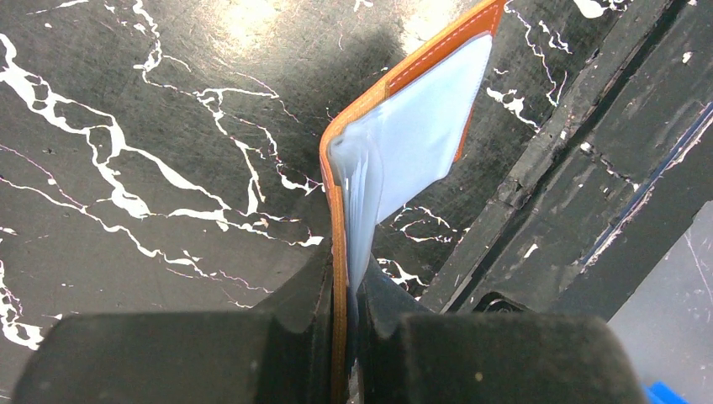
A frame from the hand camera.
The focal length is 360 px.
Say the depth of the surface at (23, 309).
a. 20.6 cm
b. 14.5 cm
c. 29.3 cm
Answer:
a.
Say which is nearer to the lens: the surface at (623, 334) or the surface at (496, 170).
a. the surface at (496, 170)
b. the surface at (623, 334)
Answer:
a.
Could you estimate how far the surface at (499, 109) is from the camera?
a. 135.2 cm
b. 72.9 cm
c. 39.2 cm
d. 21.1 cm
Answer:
d.
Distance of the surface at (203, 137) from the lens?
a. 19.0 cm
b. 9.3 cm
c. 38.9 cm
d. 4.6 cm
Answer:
a.
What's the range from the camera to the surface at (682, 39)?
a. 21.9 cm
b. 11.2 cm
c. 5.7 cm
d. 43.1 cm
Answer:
a.
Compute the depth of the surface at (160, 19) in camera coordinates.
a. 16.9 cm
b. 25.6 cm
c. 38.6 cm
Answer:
a.
